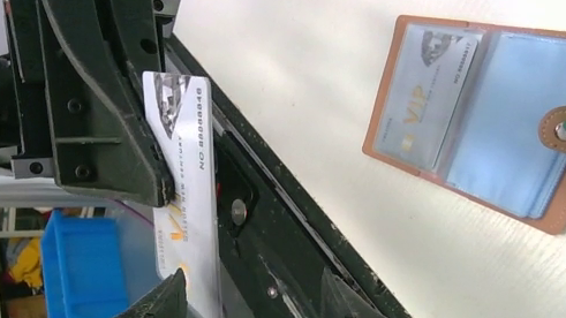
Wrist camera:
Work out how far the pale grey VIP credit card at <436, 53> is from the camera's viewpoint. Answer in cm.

29.9 centimeters

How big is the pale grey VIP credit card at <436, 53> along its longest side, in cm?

9.1 centimeters

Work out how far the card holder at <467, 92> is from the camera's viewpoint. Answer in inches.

11.1 inches

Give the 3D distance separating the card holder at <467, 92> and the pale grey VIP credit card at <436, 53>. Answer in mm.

38 millimeters

